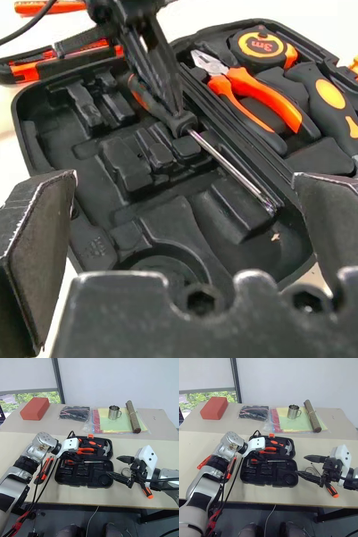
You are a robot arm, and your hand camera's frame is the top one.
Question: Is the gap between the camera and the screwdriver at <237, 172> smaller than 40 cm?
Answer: Yes.

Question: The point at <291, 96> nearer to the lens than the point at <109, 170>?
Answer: No.

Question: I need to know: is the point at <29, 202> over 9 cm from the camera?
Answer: No.

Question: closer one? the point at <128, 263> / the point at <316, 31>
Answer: The point at <128, 263>.

